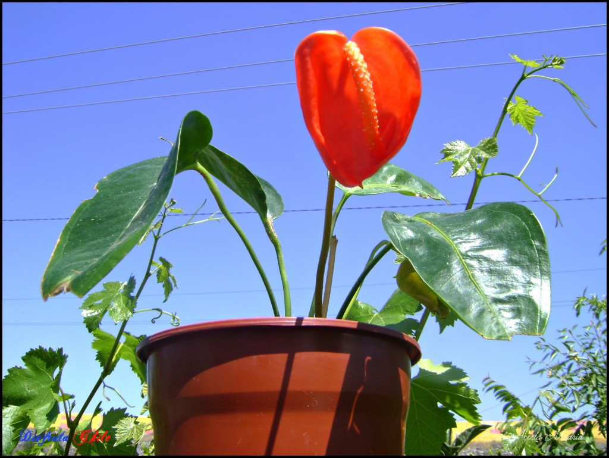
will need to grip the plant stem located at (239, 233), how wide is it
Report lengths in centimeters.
0.5 cm.
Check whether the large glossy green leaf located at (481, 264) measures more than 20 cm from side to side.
No.
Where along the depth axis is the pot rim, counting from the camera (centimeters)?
47.6 cm.
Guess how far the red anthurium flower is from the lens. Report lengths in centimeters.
49.7 cm.
